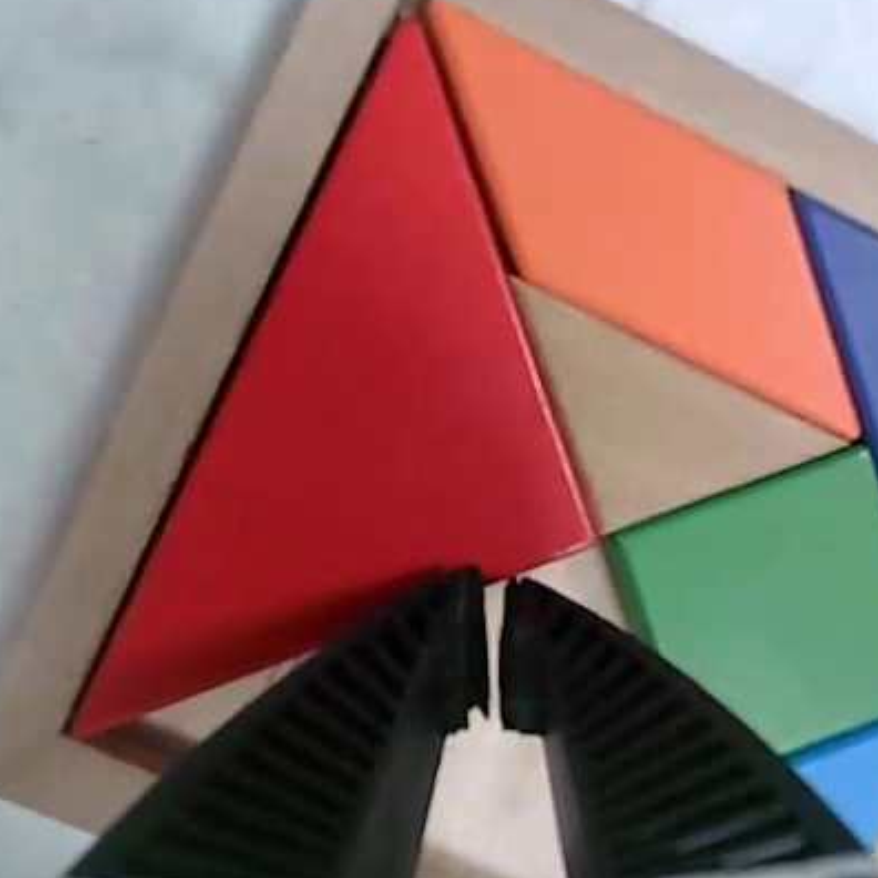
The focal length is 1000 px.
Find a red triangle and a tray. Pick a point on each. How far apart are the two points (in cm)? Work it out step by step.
Red triangle: pixel (364, 420), depth ≈ 12.4 cm
Tray: pixel (218, 309), depth ≈ 12.3 cm
Difference in the image plane ≈ 2.2 cm
Depth difference = 12.4 − 12.3 = 0.1 cm
Distance = √(difference in the image plane² + depth difference²) = √(2.2² + 0.1²) = 2.2 cm
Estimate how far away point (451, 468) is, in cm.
12.5
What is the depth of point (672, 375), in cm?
12.6
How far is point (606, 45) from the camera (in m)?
0.123
